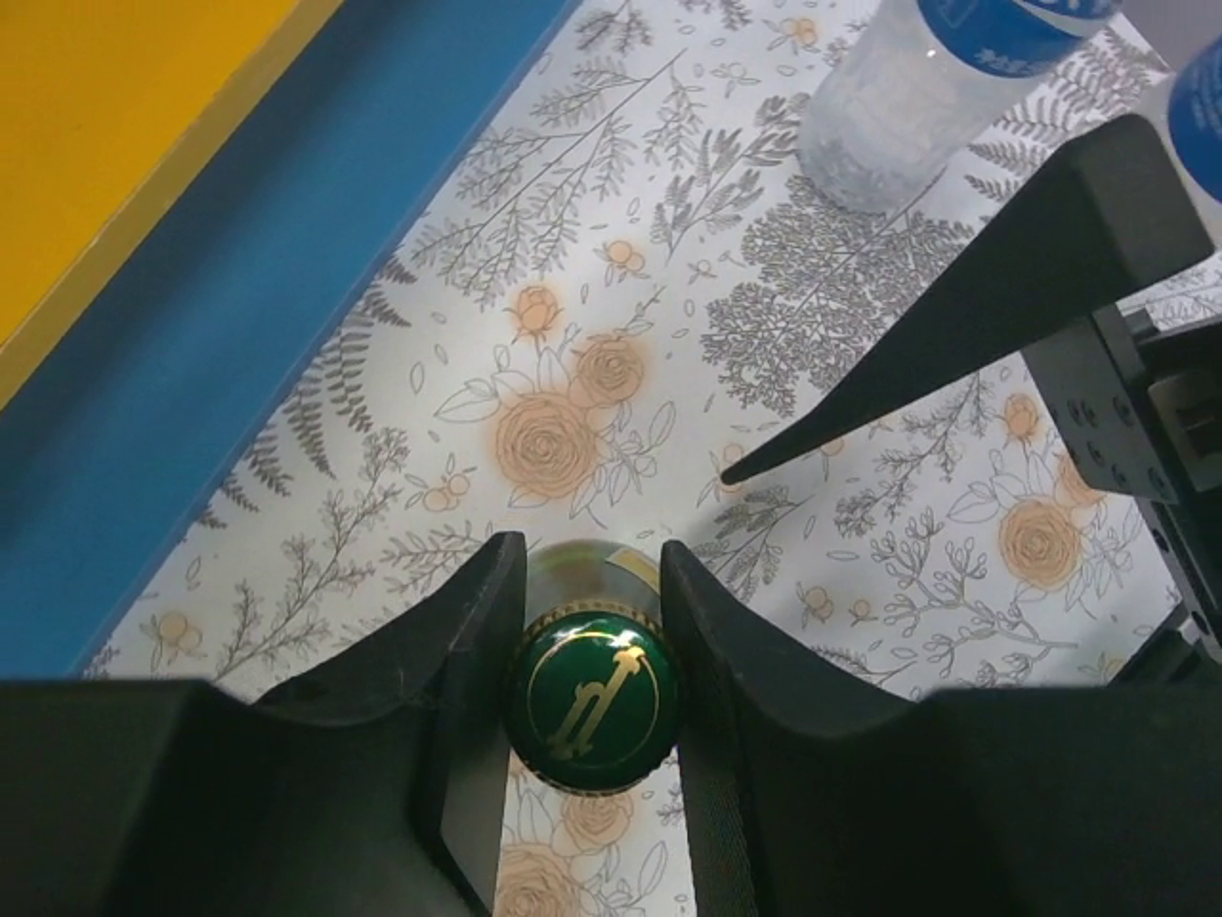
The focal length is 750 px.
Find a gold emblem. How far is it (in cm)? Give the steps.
Position in the image: (566, 746)
Opposite edges: (559, 759), (626, 648)
Apparent span = √((626 - 559)² + (759 - 648)²) = 130 px
True span ≈ 1.8 cm
Distance = focal length × true span / apparent span = 750 × 1.8 / 130 = 10.4 cm
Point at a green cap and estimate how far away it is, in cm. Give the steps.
Position in the image: (592, 698)
Opposite edges: (592, 598), (592, 793)
Apparent span = 793 - 598 = 195 px
True span ≈ 2.7 cm
Distance = focal length × true span / apparent span = 750 × 2.7 / 195 = 10.4 cm
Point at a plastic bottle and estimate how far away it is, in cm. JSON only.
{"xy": [936, 67], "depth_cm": 25.3}
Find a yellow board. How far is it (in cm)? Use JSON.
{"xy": [125, 94], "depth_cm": 15.4}
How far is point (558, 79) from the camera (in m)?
0.326
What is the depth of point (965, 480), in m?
0.325
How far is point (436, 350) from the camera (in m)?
0.301
